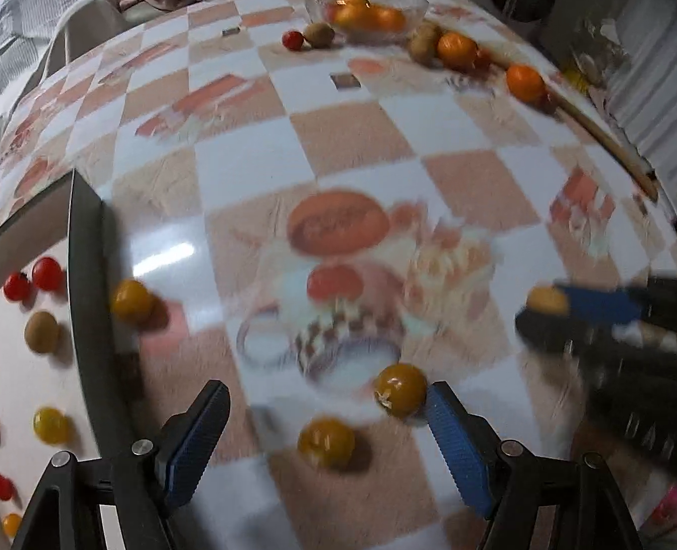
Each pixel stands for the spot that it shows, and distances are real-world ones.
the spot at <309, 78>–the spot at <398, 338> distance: 20 centimeters
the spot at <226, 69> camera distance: 22 centimeters
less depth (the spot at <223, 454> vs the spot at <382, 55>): the spot at <223, 454>
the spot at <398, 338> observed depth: 14 centimeters
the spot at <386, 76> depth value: 22 centimeters
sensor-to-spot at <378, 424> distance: 12 centimeters
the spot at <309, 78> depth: 21 centimeters
